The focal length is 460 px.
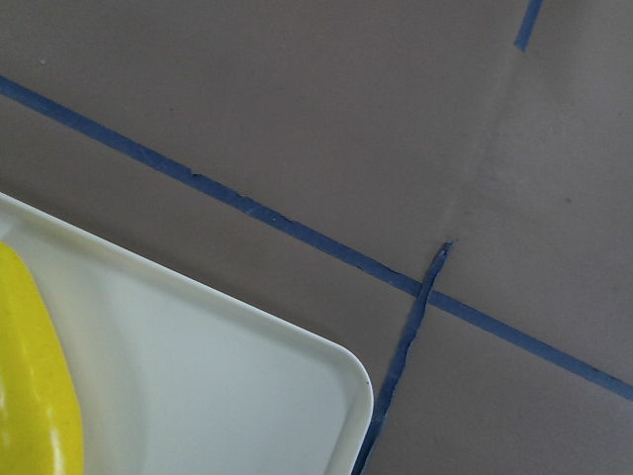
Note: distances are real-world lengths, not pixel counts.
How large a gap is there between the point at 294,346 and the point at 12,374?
14.3 cm

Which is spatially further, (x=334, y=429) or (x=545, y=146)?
(x=545, y=146)

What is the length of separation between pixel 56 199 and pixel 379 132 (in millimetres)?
206

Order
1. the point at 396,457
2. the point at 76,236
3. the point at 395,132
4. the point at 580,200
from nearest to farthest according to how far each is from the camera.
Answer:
the point at 76,236, the point at 396,457, the point at 395,132, the point at 580,200

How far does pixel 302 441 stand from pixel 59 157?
21.8 centimetres

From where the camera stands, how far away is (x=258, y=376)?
270 mm

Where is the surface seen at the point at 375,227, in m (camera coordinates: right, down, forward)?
(0.039, -0.009, 0.304)

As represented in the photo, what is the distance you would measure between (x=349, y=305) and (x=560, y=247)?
165 millimetres

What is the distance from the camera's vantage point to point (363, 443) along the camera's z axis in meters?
0.278

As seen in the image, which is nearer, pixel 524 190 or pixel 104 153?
pixel 104 153

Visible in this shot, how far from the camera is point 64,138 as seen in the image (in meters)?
0.272

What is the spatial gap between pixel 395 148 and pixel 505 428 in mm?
200

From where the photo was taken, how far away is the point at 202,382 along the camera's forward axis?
0.263 metres

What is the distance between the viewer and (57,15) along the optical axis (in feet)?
0.930

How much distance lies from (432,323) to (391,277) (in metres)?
0.040

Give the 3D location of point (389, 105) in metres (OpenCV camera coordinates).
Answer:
(0.051, -0.094, 0.322)

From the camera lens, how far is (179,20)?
30.0 cm

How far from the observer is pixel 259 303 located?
27.9cm

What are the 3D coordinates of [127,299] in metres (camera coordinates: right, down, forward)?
(-0.108, 0.034, 0.261)

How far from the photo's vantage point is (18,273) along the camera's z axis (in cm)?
23.0

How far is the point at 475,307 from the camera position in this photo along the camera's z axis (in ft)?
1.017

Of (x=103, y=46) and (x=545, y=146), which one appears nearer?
(x=103, y=46)

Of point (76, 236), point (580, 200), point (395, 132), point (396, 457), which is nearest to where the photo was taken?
point (76, 236)
